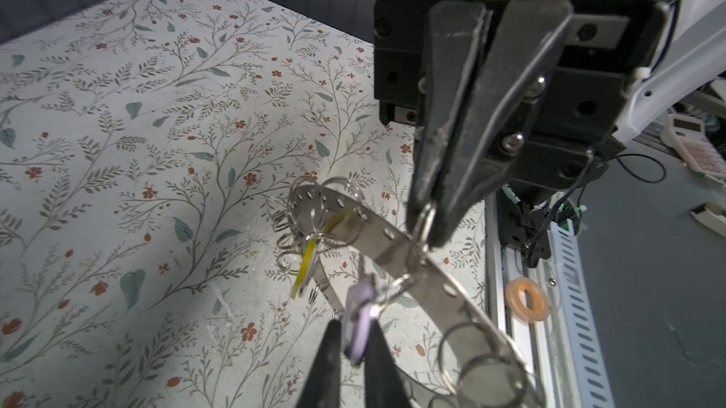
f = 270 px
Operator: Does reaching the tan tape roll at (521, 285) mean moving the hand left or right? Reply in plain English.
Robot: To center on the tan tape roll at (521, 285), the arm must translate right.
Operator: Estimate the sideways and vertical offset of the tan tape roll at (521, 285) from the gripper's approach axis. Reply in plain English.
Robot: The sideways and vertical offset from the gripper's axis to the tan tape roll at (521, 285) is 21.3 cm to the right and 17.2 cm down.
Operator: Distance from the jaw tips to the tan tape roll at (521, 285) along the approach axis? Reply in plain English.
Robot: The axial distance from the jaws to the tan tape roll at (521, 285) is 18.1 cm.
